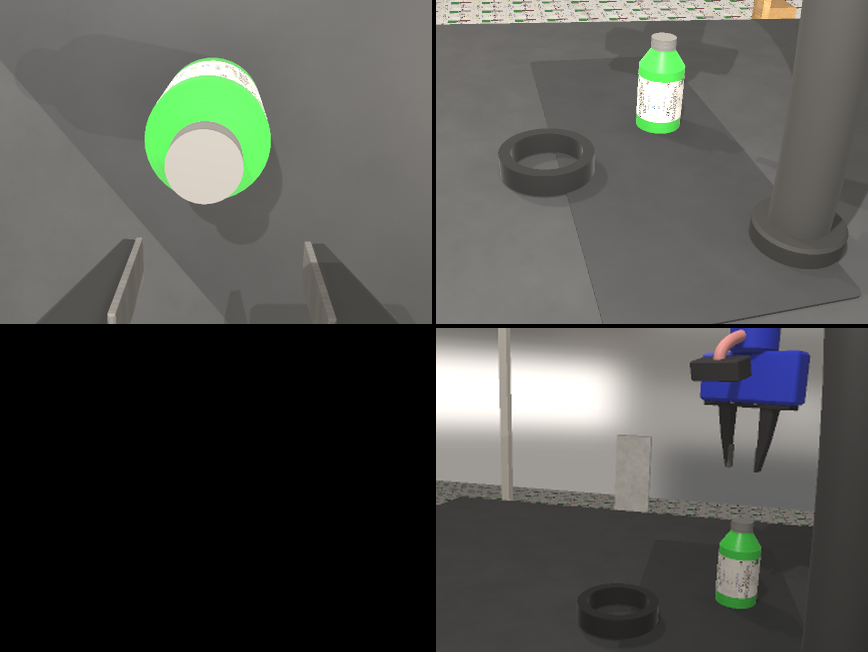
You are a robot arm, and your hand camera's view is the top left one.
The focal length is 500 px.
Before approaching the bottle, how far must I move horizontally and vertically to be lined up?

Left by 0.2 inches, up by 0.6 inches.

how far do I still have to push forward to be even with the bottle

~2.7 inches.

